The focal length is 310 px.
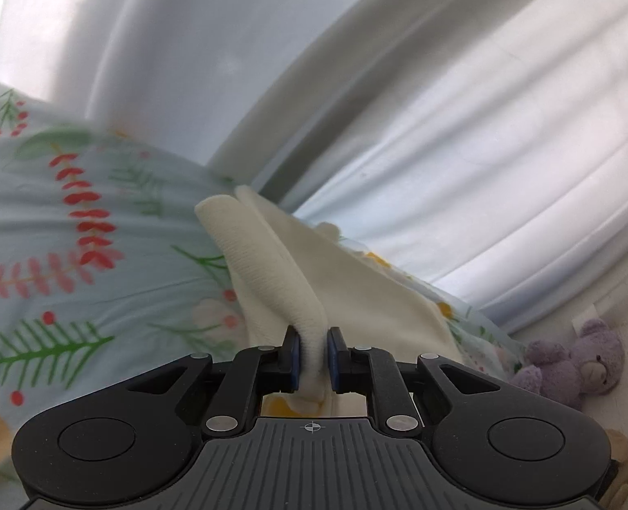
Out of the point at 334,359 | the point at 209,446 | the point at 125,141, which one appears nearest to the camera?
the point at 209,446

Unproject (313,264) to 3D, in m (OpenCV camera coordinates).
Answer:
(-0.001, 0.010, 0.327)

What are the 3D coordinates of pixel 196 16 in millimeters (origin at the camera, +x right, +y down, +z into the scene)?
(-105, -215, 198)

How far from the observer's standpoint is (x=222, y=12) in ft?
0.654

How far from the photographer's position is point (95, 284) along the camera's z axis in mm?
178

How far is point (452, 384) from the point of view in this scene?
2.84 inches

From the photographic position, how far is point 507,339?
64.5 centimetres

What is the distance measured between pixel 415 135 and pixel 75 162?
0.370 meters

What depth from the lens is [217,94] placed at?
0.266 m

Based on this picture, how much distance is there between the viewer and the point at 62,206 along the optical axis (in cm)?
18.2

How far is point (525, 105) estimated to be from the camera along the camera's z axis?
29.6 centimetres

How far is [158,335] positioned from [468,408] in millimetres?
200

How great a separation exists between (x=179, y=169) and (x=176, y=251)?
104mm

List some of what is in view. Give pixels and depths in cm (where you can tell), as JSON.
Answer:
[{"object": "floral sheet", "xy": [65, 253], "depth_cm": 17.1}, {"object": "purple teddy bear", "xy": [576, 363]}]

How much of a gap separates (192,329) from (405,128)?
31.2 centimetres

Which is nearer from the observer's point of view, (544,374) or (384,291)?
(384,291)

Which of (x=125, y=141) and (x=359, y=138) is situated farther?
(x=359, y=138)

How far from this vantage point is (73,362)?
139mm
